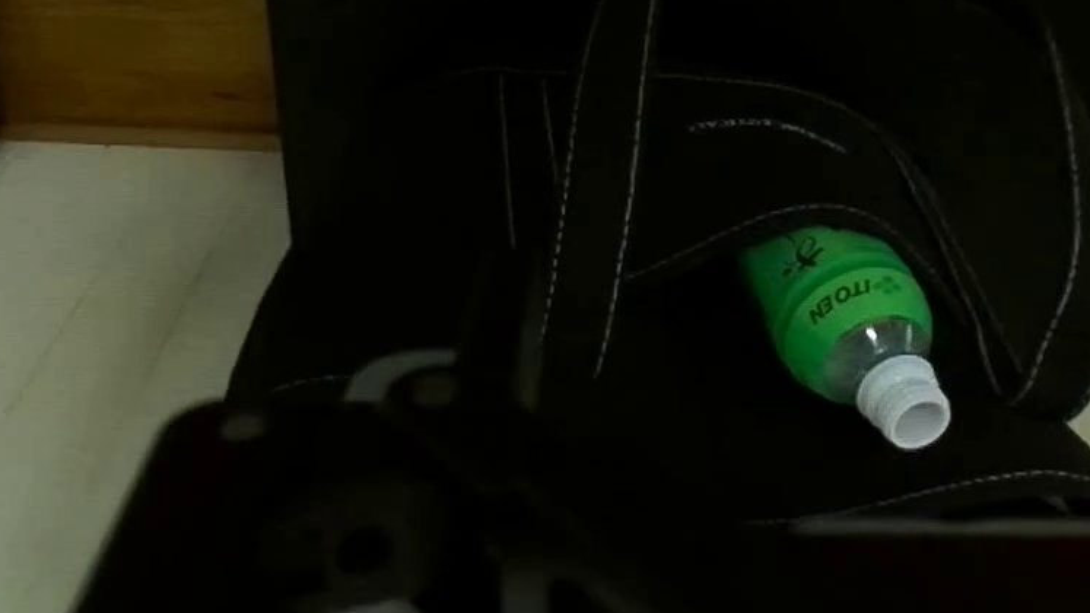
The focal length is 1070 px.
the bottle at (x=836, y=289) width estimate (cm)	6.0
the white cap at (x=901, y=396) real width (cm)	3.5
the bottle at (x=836, y=289) length (cm)	9.9
the black bag at (x=908, y=104) camera range (cm)	66.8
